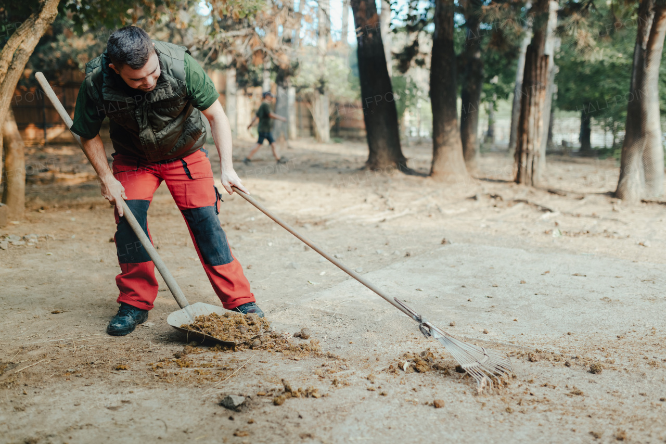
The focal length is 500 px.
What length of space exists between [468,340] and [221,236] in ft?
5.15

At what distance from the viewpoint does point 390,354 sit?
267cm

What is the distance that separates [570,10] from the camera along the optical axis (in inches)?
316

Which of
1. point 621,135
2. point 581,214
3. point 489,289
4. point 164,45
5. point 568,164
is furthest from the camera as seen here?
point 621,135

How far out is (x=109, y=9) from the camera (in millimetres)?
6082

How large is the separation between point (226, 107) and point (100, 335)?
674 inches

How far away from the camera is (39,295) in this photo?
140 inches

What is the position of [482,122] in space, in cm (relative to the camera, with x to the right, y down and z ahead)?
(731, -486, 2438)

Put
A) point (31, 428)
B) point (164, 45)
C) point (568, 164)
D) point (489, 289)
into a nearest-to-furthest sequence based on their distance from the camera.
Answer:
point (31, 428)
point (164, 45)
point (489, 289)
point (568, 164)

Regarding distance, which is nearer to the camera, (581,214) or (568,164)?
(581,214)

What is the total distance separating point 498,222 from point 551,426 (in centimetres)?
467

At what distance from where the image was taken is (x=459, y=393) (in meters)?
2.24

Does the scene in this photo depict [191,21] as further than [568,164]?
No

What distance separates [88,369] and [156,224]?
400 centimetres

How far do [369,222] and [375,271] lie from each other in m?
2.30

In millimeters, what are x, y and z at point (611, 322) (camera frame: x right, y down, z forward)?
(1725, 625, 3088)

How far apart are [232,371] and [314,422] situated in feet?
1.97

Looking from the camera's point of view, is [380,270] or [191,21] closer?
[380,270]

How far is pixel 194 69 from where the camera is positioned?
2729 mm

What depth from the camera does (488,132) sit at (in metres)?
23.6

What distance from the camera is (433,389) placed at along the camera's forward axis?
228 centimetres

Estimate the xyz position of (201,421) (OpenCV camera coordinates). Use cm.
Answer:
(-53, 80, 200)

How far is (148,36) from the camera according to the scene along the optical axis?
2.50 m
